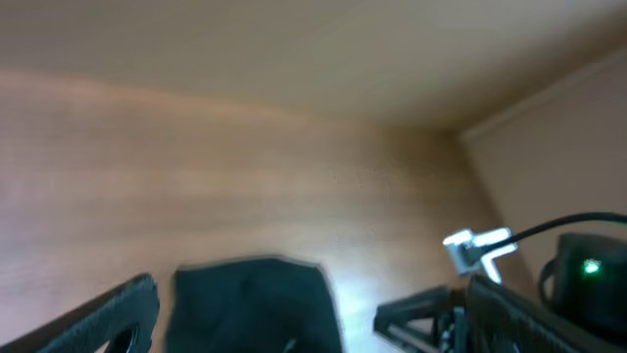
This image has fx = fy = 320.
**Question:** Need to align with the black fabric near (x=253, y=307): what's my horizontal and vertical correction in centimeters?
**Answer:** left by 7.8 cm and down by 25.7 cm

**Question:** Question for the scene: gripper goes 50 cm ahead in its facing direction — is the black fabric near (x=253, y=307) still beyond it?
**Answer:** no

